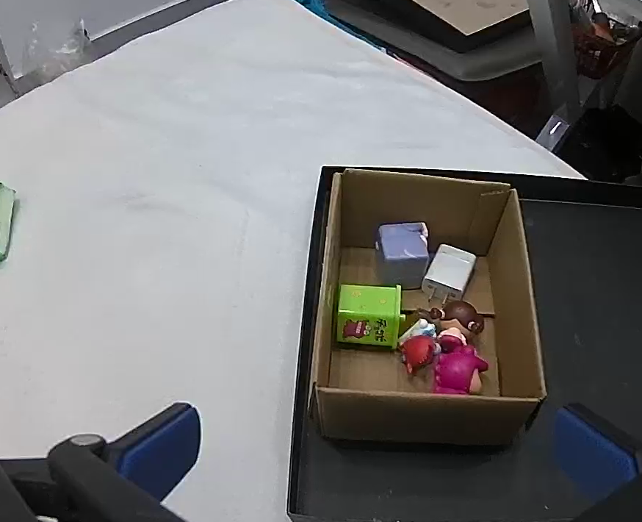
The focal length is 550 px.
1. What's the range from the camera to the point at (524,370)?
~345mm.
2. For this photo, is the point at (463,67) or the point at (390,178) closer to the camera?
The point at (390,178).
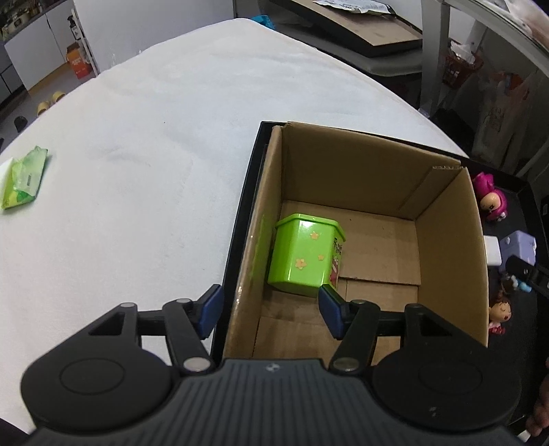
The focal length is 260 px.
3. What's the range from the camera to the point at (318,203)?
~225mm.
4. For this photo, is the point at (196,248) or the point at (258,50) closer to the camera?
The point at (196,248).
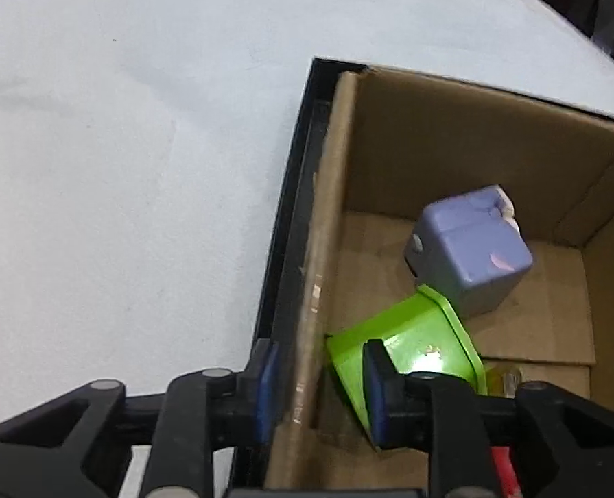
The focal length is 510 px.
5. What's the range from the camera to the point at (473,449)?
~72mm.
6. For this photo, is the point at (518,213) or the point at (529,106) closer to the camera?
The point at (529,106).
